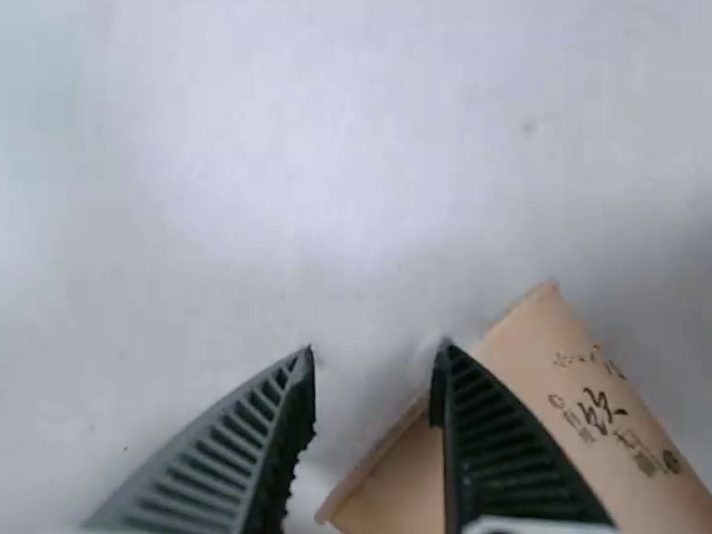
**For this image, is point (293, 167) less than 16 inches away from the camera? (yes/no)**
Yes

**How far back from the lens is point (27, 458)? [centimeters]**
About 16.7 centimeters

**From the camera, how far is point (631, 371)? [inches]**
About 6.5 inches

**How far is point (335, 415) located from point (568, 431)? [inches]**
About 2.7 inches

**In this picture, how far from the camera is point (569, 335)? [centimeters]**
About 13.6 centimeters

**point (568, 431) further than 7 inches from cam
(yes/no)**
No

